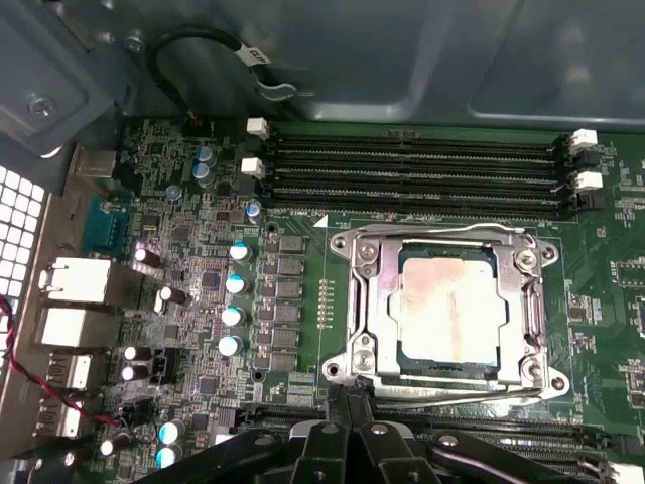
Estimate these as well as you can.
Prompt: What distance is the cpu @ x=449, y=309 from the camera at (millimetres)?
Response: 170mm.

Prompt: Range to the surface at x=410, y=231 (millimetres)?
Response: 183mm.

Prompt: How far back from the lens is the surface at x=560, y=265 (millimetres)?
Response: 181mm.

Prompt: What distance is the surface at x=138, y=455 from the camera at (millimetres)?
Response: 168mm.

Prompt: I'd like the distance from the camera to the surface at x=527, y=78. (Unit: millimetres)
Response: 166mm.

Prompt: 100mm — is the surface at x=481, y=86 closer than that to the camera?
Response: Nope.

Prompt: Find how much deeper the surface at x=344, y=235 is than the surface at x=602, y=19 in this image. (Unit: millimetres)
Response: 51mm.

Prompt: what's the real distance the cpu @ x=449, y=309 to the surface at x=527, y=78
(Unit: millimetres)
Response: 103mm.

